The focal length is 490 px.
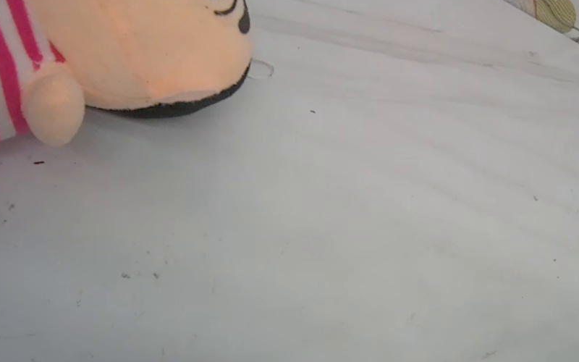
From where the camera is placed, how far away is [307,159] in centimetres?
30.9

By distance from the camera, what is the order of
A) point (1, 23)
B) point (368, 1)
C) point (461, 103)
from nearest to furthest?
1. point (1, 23)
2. point (461, 103)
3. point (368, 1)

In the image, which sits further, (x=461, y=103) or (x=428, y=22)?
(x=428, y=22)

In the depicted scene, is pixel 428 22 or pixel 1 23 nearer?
pixel 1 23

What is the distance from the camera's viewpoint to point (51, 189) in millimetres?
251

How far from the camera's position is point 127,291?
231mm

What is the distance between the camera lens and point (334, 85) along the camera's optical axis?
35.8 centimetres

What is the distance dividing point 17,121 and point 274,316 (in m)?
0.136

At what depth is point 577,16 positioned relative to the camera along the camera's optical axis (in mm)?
564

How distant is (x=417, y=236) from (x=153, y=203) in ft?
0.511

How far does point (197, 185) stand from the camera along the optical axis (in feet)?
0.901

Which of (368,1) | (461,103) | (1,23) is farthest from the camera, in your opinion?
(368,1)

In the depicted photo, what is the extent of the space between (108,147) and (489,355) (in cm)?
23.6

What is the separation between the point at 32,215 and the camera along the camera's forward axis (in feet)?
0.790

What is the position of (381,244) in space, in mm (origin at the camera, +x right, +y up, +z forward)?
(58, -36, 288)

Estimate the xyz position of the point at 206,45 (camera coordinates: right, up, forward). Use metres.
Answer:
(-0.035, 0.057, 0.237)

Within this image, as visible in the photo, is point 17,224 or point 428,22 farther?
point 428,22

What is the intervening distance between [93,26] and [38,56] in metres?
0.024

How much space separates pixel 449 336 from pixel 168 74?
0.194m

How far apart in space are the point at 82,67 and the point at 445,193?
227mm

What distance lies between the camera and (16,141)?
26.0 centimetres

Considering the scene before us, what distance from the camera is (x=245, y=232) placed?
0.872 feet

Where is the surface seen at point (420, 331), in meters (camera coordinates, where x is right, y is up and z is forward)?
(0.075, -0.079, 0.260)
